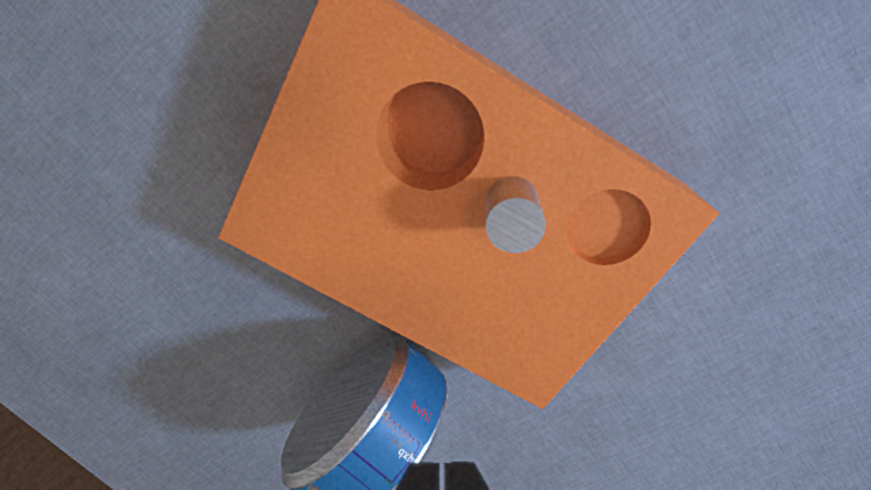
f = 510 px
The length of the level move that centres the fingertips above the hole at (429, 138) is 4 cm.
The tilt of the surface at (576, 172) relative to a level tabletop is 0°.
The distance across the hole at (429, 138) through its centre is 4 cm.
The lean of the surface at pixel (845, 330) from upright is 90°.
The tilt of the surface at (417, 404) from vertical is 22°.
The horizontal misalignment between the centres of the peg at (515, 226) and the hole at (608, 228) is 4 cm.
